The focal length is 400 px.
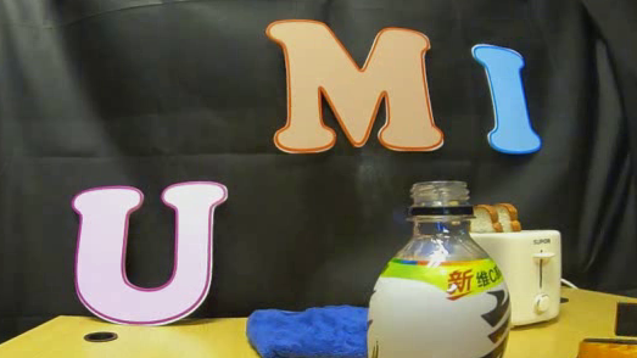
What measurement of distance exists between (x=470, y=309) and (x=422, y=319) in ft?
0.06

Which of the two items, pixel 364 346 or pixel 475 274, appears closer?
pixel 475 274

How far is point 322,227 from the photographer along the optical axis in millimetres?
701

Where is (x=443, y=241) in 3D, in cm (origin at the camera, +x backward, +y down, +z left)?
(-15.6, 2.8, -5.3)

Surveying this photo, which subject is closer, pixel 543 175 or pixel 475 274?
pixel 475 274

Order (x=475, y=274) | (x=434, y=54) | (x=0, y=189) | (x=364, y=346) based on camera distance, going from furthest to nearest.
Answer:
(x=434, y=54), (x=0, y=189), (x=364, y=346), (x=475, y=274)

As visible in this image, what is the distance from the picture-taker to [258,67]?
0.72 metres

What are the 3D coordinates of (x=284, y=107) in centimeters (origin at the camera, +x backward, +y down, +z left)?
(-71.6, -15.2, 6.0)

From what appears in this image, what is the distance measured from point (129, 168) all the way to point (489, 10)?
95.1 cm

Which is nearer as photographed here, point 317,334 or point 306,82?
point 317,334

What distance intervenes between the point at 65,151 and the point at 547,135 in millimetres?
1047

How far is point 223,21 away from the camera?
0.72m

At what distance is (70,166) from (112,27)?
346 mm

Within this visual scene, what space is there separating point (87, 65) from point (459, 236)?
2.550 ft

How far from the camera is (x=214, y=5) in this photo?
724mm

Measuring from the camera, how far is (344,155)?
726 millimetres

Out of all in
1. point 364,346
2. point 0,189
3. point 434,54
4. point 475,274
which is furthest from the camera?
point 434,54

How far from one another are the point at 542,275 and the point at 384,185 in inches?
13.65

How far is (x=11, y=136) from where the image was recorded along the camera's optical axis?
603mm

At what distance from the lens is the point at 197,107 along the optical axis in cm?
68.8

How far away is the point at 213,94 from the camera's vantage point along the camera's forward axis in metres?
0.70

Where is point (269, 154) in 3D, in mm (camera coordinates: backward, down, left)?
(-701, -52, 87)

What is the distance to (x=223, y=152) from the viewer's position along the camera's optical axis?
686 millimetres
